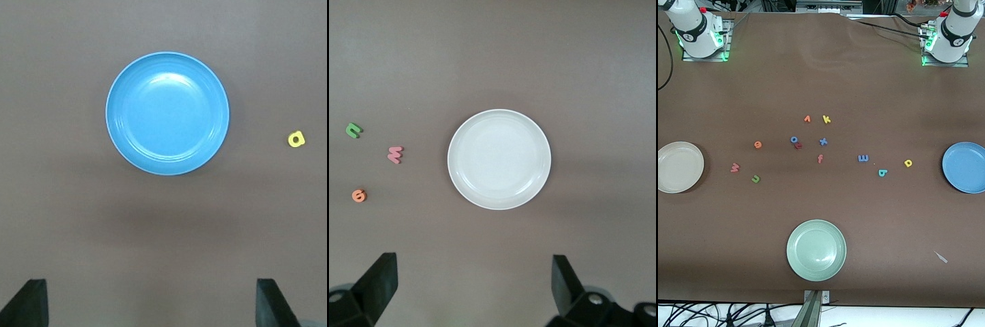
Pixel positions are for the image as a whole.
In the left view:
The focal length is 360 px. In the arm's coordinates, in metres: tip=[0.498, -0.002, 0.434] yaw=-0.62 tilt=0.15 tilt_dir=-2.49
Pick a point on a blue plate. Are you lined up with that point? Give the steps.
Blue plate: at (167, 113)
Going straight down, the gripper lands at: (180, 129)
Gap right in the image: about -0.021 m
Gap up in the image: about 0.027 m
Image right, in the arm's axes = (cos(yaw), sin(yaw)) = (cos(-0.62), sin(-0.62)) = (0.814, -0.581)
Image up, in the arm's axes = (-sin(yaw), cos(yaw)) = (0.581, 0.814)
Move = gap right * image right + gap up * image up = -0.021 * (0.814, -0.581) + 0.027 * (0.581, 0.814) = (-0.001, 0.034) m
Goal = tip + move = (0.498, -0.002) + (-0.001, 0.034) = (0.497, 0.032) m
Length of the move = sqrt((-0.001)^2 + 0.034^2) = 0.034 m
Lined up (within 0.02 m)? 0.034 >= 0.02, so no
